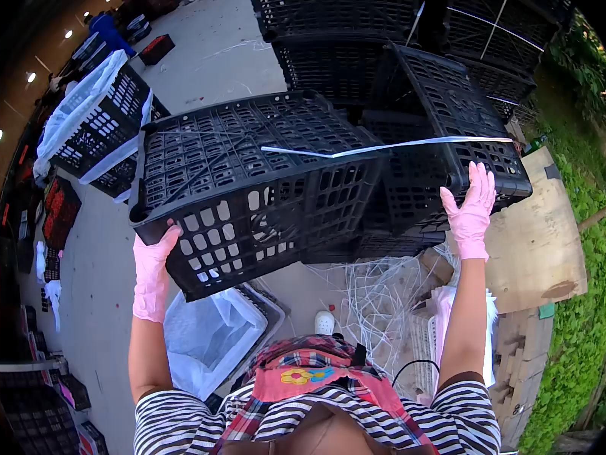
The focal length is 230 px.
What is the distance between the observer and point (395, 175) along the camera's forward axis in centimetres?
68.4

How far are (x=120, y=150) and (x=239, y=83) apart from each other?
145.0 cm

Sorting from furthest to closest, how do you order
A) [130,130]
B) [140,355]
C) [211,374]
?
[211,374] → [130,130] → [140,355]

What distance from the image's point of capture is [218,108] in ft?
1.595

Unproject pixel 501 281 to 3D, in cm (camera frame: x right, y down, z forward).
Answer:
(105.5, 27.4, 87.3)

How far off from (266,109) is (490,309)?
4.016 feet

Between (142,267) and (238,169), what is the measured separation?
226 mm

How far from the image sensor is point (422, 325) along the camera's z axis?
99.2cm

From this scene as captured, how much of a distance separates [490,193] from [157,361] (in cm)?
64.4

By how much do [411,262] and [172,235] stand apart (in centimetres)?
126.0

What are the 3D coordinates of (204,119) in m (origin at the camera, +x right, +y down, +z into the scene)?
(-0.232, -0.257, 0.471)

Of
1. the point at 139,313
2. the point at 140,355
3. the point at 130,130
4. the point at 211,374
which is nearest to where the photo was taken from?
the point at 140,355

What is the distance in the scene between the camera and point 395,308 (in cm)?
118.7

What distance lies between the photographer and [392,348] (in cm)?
114.4

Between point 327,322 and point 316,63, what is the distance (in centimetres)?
121.8

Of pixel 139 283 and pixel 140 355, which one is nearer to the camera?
pixel 140 355

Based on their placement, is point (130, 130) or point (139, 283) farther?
point (130, 130)

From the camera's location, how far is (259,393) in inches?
8.72

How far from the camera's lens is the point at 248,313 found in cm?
74.0

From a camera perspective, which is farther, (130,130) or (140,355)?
(130,130)

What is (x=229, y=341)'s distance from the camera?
0.979 meters

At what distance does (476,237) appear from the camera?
0.327 m

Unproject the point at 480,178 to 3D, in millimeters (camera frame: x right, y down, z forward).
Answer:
(320, -93, 323)
